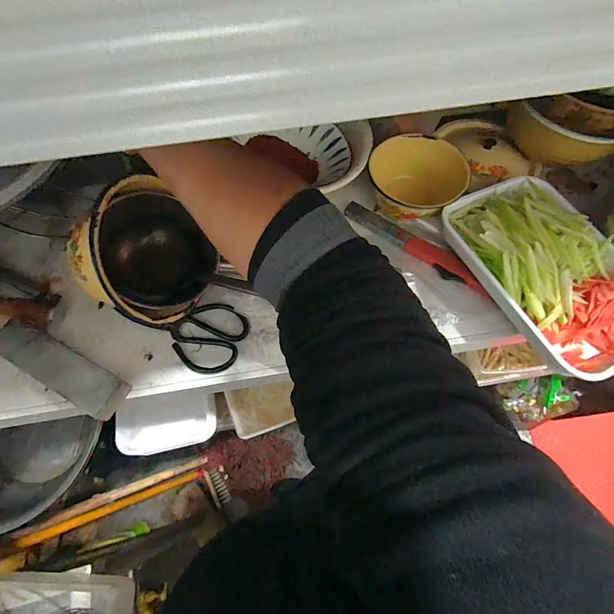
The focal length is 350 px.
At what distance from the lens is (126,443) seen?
76.5cm

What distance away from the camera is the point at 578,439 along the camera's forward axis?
152.5 cm

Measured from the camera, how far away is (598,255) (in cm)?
48.6

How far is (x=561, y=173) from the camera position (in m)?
0.588

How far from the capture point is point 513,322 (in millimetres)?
474

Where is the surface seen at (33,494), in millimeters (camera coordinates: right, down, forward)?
(-624, 429, 789)

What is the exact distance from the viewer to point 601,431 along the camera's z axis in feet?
4.954

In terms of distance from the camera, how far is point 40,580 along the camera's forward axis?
0.551 meters

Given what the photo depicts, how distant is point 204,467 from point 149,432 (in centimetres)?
63.0

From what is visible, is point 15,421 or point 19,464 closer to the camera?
point 15,421

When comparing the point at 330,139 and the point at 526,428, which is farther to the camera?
the point at 526,428

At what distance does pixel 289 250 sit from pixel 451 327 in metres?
0.327

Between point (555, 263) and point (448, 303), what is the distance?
0.143m

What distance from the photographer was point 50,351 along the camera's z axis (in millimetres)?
467

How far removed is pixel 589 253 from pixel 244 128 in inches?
21.46

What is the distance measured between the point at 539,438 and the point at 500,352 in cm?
93.5

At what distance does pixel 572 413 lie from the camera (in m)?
1.257

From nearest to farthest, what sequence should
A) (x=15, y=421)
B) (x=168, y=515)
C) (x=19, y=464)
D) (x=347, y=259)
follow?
(x=347, y=259) → (x=15, y=421) → (x=19, y=464) → (x=168, y=515)

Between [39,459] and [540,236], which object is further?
[39,459]

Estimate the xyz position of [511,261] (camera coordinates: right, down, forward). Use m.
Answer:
(0.269, -0.060, 0.456)

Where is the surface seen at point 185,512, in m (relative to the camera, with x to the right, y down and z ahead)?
(-0.450, 0.761, 1.282)

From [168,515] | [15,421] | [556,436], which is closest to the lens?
[15,421]

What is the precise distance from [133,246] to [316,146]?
0.350 meters
